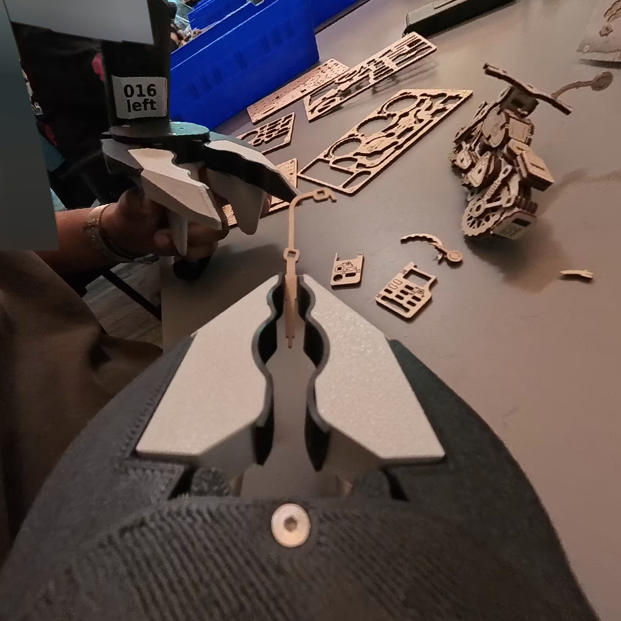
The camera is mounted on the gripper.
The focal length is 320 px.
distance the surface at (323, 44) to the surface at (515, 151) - 61.5 centimetres
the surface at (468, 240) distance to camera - 21.4 centimetres
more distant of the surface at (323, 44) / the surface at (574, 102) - the surface at (323, 44)
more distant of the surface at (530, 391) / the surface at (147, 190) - the surface at (147, 190)
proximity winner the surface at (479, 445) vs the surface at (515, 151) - the surface at (479, 445)
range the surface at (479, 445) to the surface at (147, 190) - 19.9 centimetres
